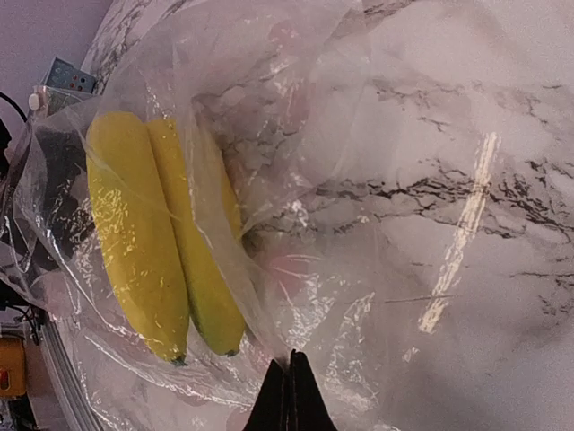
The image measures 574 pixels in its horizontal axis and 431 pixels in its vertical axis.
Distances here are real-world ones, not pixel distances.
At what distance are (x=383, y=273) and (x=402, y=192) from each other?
0.03 meters

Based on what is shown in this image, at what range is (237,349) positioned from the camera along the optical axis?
128 mm

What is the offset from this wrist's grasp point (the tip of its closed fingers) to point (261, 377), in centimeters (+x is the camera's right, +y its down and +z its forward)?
(-1.0, 2.5, 3.7)

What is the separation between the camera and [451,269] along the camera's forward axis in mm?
94

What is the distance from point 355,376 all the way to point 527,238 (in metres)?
0.08

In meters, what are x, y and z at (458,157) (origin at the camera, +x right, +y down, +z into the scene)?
(0.065, -0.020, 0.098)

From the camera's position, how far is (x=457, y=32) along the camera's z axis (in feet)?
0.33

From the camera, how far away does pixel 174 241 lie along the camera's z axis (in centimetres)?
12.3

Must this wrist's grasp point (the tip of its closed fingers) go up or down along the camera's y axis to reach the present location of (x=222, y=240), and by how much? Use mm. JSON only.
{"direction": "up", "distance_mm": 40}

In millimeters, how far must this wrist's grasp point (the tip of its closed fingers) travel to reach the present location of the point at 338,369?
30

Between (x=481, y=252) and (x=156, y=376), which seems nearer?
(x=481, y=252)

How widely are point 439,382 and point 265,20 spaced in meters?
0.21

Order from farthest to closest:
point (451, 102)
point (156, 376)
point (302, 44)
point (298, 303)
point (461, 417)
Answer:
point (156, 376)
point (302, 44)
point (298, 303)
point (451, 102)
point (461, 417)

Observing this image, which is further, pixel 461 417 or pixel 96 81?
pixel 96 81

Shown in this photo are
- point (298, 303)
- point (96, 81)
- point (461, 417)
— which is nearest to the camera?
point (461, 417)

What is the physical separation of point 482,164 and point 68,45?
845 mm

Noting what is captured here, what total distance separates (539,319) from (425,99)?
0.299ft

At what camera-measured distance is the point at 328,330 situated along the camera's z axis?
0.384 feet

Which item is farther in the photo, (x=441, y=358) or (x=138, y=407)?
(x=138, y=407)

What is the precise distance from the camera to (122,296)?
111 mm

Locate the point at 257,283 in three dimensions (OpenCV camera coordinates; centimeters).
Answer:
(-1.0, 3.2, 13.8)

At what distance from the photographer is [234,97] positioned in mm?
177

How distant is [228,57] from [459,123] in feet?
0.49

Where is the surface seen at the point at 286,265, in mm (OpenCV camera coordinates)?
(3, 23, 135)

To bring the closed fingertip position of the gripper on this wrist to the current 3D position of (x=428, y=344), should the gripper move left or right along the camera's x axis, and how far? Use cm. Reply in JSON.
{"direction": "right", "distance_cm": 5.1}

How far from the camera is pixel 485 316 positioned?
84 millimetres

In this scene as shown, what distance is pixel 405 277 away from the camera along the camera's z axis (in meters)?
0.10
